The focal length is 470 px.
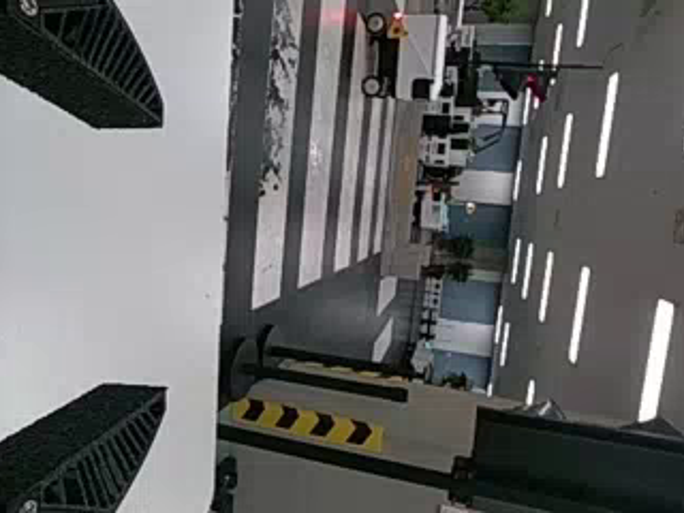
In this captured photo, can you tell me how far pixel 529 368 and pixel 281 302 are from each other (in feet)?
23.542

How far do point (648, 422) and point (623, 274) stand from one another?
3495 mm

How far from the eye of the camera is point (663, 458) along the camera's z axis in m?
1.357

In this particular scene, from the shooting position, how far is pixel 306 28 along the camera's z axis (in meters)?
2.804

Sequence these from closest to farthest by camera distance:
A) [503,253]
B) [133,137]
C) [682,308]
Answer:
[133,137]
[682,308]
[503,253]

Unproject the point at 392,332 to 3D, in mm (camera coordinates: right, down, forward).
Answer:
(960, 1458, 8943)

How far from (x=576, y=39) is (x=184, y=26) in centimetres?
912.4

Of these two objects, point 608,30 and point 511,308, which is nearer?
point 608,30

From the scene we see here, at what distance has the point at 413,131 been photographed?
7449 millimetres

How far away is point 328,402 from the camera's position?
2505mm

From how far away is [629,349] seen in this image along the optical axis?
13.868 ft

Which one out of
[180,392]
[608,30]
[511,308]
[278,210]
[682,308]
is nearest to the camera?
[180,392]

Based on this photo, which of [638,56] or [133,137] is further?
[638,56]

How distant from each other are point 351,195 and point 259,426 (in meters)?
2.539

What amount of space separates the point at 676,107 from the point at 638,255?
1.313 metres

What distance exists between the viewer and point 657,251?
390.4 centimetres

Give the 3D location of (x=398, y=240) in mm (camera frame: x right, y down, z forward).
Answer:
(888, -253, 7333)

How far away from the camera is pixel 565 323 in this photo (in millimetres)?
6640

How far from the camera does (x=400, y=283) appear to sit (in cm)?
934.7

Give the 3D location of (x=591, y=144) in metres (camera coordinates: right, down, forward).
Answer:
(3.440, -1.554, 6.402)

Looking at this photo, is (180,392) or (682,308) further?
(682,308)

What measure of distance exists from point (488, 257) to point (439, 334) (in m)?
2.688

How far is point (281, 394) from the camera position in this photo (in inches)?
100.65
